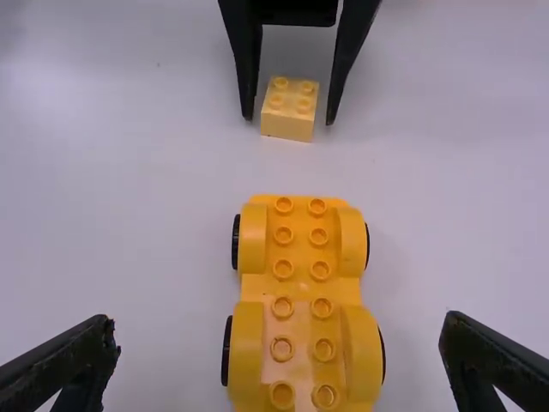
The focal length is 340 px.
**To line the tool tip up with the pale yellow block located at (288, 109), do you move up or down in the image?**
Up

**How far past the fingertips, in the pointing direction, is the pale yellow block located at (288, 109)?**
About 138 millimetres

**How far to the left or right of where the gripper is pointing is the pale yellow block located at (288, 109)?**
Right by 6 millimetres

